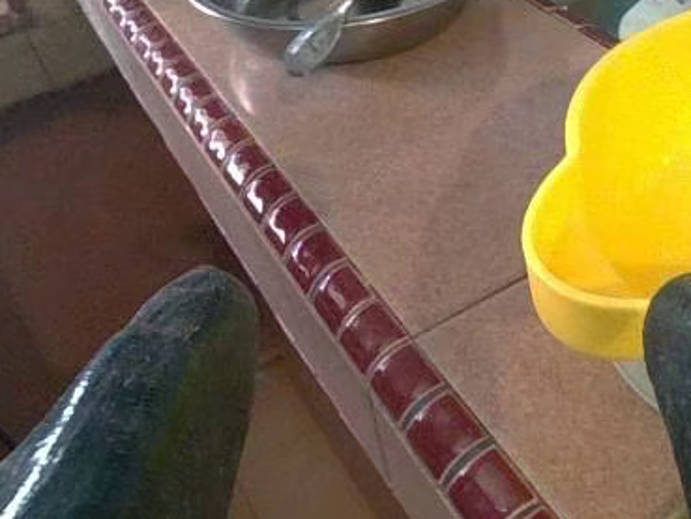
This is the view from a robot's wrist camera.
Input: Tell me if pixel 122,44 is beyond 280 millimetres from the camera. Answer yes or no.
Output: Yes
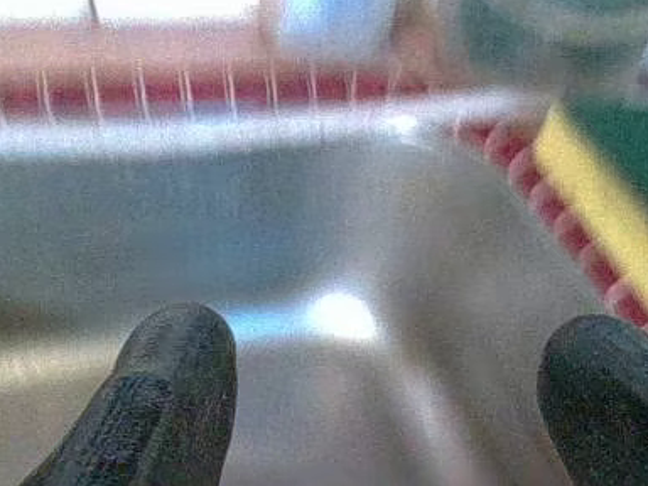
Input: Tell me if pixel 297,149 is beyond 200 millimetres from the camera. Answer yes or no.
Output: Yes
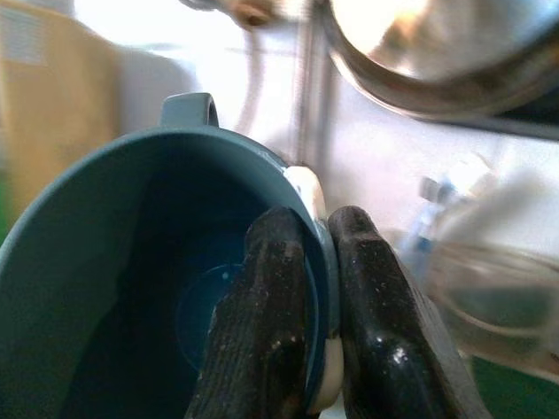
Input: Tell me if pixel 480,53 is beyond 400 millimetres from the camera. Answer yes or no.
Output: No
